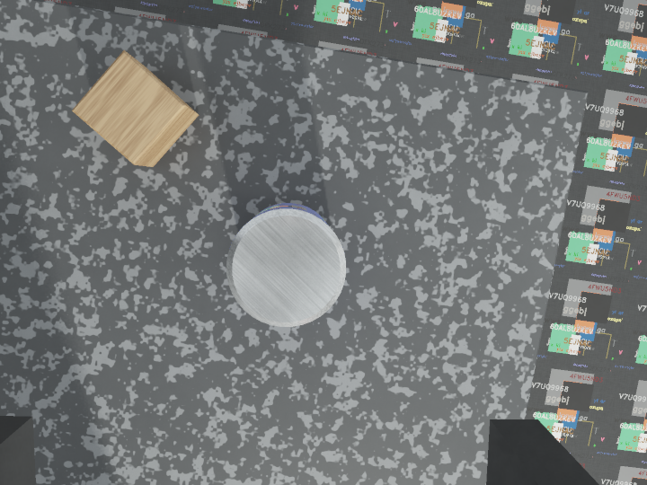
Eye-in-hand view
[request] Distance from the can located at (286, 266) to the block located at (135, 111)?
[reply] ~0.153 m
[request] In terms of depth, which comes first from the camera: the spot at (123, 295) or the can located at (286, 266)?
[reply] the can located at (286, 266)
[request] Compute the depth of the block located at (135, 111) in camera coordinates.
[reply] ~0.373 m
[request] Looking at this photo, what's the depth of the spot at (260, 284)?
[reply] ~0.334 m
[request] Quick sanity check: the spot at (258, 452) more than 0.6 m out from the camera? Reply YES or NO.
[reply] NO
